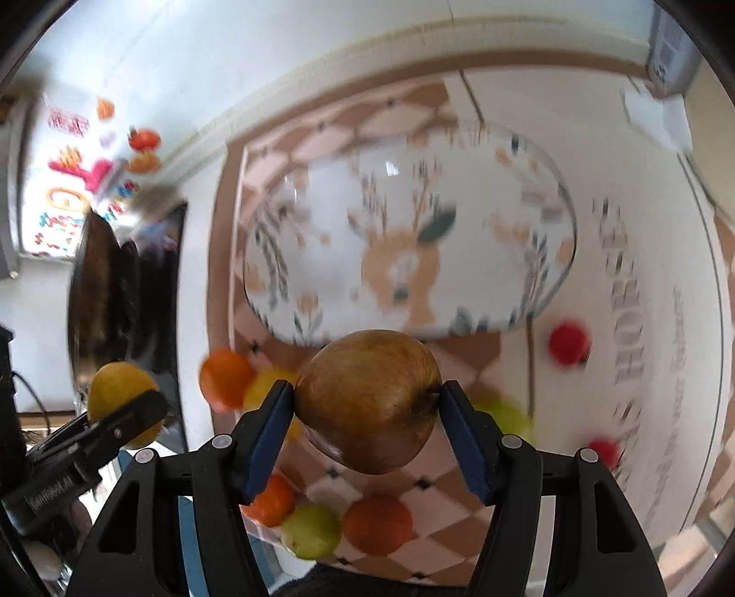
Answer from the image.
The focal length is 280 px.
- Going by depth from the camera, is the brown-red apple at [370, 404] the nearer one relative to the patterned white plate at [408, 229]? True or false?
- True.
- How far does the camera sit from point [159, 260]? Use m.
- 0.385 m.
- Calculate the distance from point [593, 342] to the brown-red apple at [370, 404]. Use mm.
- 175 mm.
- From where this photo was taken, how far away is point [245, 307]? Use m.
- 0.288 m.
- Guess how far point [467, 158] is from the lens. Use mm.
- 193 mm.
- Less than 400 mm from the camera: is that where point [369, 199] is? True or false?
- True.
